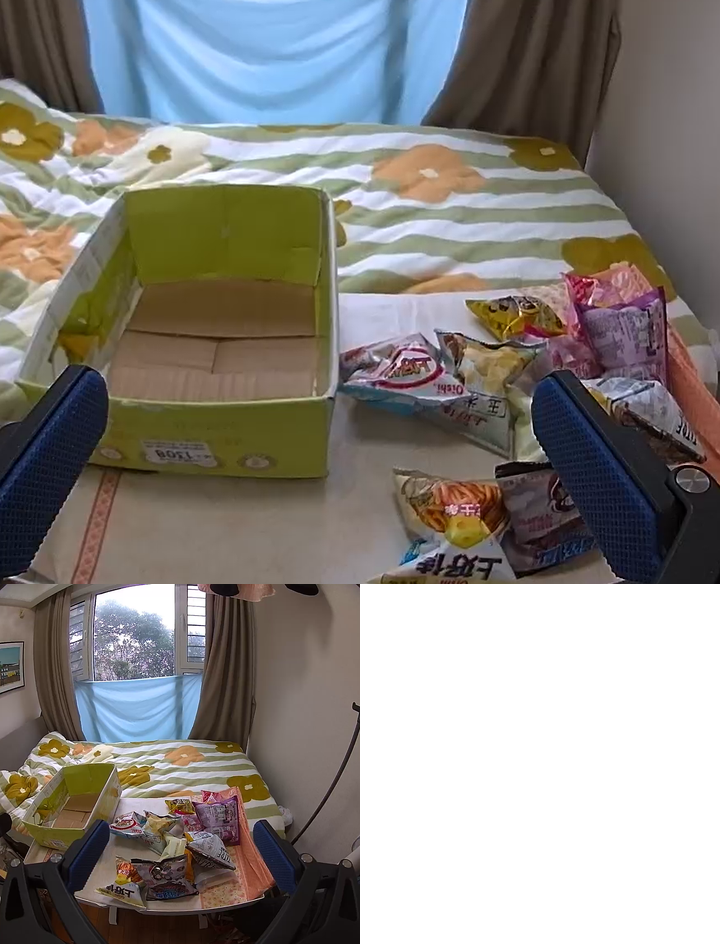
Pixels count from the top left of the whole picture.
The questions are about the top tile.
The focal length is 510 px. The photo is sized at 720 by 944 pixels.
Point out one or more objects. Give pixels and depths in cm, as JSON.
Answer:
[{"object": "small white table", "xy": [239, 538], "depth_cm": 34.4}, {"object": "empty green cardboard box", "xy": [213, 373], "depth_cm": 49.3}, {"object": "yellow chip bag", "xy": [449, 533], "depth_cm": 29.4}, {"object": "flowered quilt", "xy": [405, 211], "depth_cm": 114.6}]

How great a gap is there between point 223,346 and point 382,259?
0.505m

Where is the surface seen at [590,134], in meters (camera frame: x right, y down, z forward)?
(0.752, -0.482, 1.448)

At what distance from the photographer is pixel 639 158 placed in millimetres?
1208

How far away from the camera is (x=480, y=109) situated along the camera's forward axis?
4.970 ft

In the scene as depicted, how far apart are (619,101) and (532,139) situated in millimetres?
315

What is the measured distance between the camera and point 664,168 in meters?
1.098

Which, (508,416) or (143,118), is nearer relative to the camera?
(508,416)

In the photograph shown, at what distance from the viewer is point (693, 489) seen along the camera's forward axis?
0.071m

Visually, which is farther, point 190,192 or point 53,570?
point 190,192

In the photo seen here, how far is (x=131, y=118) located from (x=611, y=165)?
1.487 meters

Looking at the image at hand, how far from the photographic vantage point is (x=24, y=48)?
116.2 centimetres

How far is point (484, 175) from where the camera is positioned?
4.192 ft

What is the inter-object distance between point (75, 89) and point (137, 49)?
0.240 m

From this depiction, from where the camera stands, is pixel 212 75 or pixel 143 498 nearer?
pixel 143 498

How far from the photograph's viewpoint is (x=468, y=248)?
1.043m

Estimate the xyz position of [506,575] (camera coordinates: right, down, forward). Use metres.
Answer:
(0.095, 0.182, 0.276)

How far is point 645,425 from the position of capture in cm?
33.8
